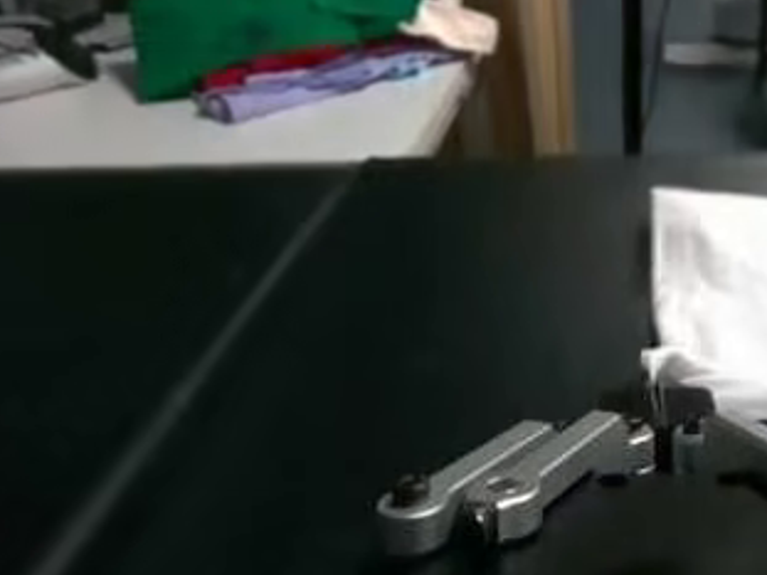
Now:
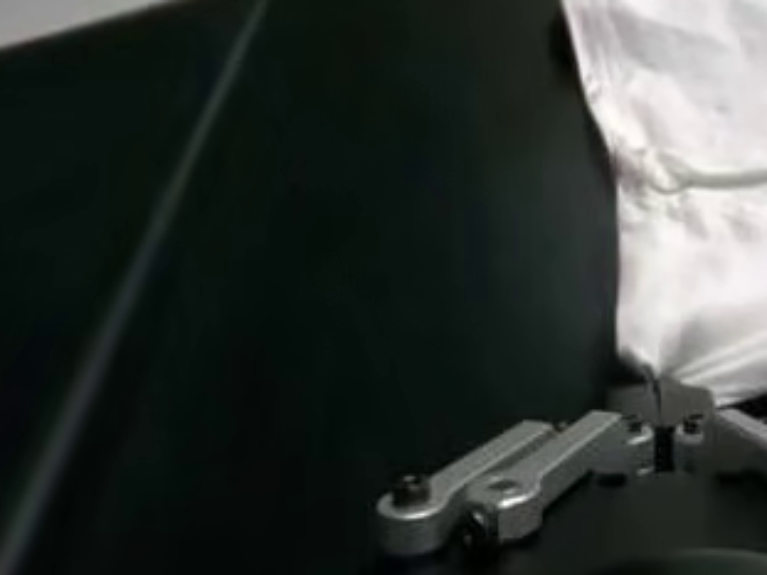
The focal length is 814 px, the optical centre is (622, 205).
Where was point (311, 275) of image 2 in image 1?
[289, 562]
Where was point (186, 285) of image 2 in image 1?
[149, 529]
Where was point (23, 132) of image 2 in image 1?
[54, 270]
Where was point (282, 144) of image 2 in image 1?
[306, 371]
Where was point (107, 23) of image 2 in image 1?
[179, 170]
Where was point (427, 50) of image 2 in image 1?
[484, 301]
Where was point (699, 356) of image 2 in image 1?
out of view
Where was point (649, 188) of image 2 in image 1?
out of view
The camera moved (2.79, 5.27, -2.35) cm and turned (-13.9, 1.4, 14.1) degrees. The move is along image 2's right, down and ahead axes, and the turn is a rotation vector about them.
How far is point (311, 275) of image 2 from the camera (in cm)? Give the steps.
In image 1: (289, 562)
Lens distortion: small
Without the rotation = (289, 562) rotated by (13.9, -1.4, -14.1) degrees = (361, 415)
Parallax in y = 415 − 275 = 140 px
Pixels from centre = 415 − 205 = 210 px
Depth = (focal length × move down − pixels from centre × move ahead) ÷ parallax = (814 × 5.27 − 210 × (-2.35)) ÷ 140 = (4289.78 − (-493.5)) ÷ 140 = 4783.28 ÷ 140 = 34.2 cm
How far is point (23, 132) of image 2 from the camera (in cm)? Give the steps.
In image 1: (54, 270)
Lens distortion: too large to triangulate
Estimated depth ≈ 49.9 cm
